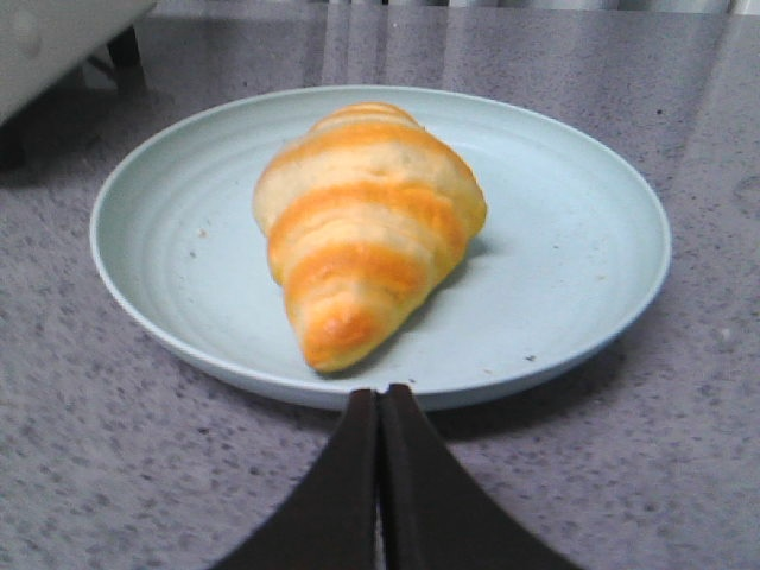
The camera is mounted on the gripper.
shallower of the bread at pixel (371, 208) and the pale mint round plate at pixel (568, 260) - the bread
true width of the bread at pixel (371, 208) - 7.5 cm
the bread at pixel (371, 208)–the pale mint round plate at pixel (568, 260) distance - 8.5 cm
